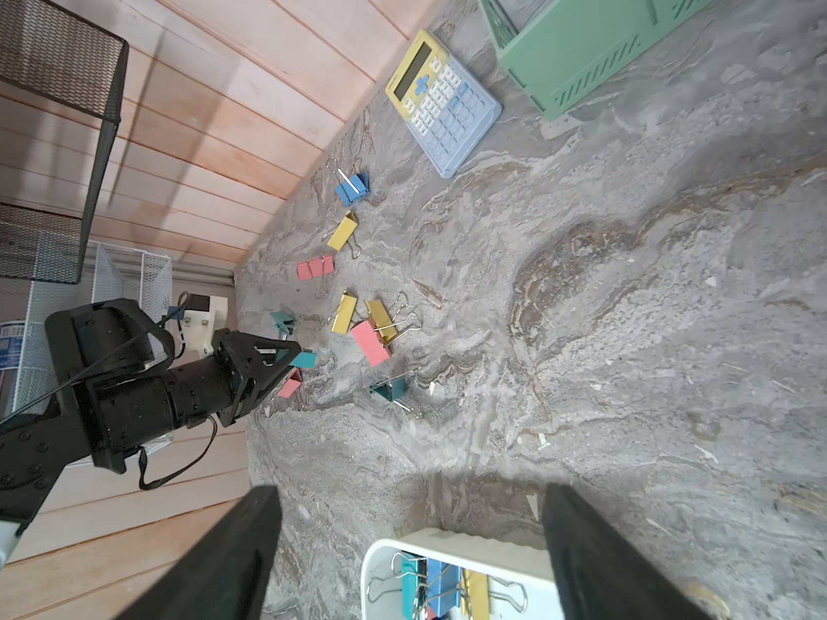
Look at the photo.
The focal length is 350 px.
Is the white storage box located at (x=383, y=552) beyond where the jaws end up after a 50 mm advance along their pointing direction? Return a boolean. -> True
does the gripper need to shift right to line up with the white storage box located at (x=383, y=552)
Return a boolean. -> False
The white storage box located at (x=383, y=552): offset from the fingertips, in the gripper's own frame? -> 29 mm to the left, then 241 mm down, then 126 mm forward
